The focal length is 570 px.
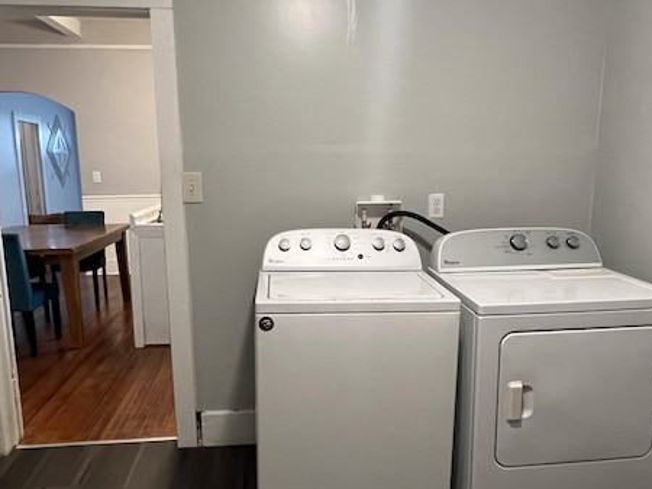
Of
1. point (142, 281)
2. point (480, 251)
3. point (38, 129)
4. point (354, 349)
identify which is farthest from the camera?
point (38, 129)

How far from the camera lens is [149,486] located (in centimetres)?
214

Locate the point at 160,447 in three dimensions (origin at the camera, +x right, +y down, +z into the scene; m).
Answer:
(-0.71, 0.87, 2.44)

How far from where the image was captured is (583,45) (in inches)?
92.8

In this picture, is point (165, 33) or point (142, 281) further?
point (142, 281)

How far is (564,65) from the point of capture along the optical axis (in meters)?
2.36

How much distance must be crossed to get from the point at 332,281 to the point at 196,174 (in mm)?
738

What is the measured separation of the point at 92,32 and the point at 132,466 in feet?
16.1

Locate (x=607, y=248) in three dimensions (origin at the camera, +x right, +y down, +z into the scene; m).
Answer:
(1.18, 0.02, 2.36)

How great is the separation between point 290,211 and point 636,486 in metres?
1.57

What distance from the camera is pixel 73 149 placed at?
6299mm

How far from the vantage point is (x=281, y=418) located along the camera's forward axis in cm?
169

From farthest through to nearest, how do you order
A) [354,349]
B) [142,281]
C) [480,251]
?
[142,281] > [480,251] > [354,349]

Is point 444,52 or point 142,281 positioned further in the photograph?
point 142,281

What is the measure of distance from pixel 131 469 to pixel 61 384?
1.17m

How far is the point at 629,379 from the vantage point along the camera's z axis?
1707mm

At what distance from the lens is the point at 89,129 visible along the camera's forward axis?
6.25 meters

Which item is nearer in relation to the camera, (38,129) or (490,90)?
(490,90)

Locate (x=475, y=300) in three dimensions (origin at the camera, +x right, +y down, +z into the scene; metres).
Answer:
(0.45, 0.17, 1.69)

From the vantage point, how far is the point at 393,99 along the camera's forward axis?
2.32 meters

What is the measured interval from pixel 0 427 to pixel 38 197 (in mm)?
4368

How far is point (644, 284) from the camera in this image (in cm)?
188

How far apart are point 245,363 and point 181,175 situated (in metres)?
0.82
